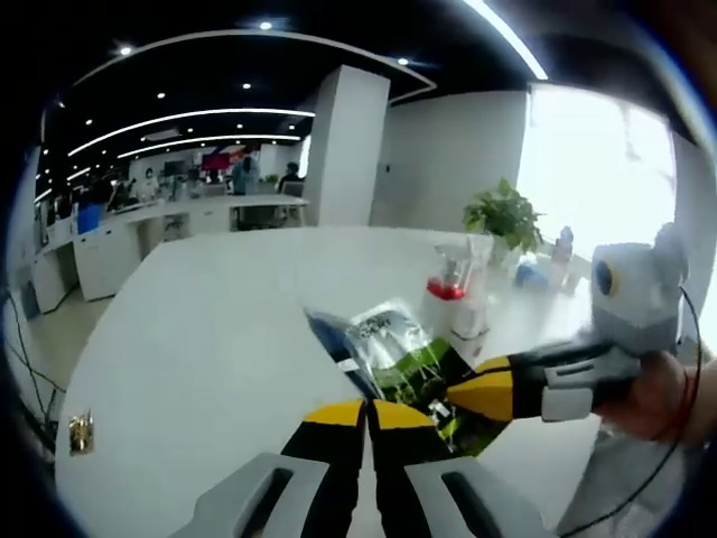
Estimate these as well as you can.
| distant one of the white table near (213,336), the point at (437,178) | The point at (437,178). |
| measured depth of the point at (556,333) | 44.3 centimeters. |
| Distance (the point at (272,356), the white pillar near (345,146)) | 268.4 centimeters. |
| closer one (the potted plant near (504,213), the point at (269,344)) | The point at (269,344). |
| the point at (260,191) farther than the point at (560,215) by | 163.6 centimeters. |
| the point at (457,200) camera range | 240.6 centimeters. |
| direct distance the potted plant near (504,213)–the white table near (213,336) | 104.9 centimeters. |
